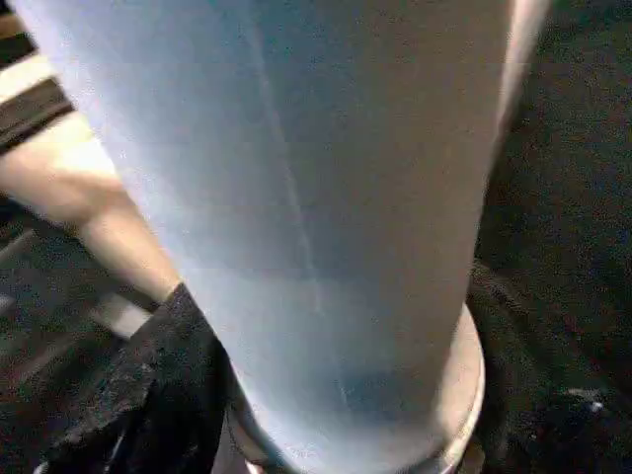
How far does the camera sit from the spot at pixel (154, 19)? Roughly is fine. The spot at pixel (154, 19) sits about 3 cm away.
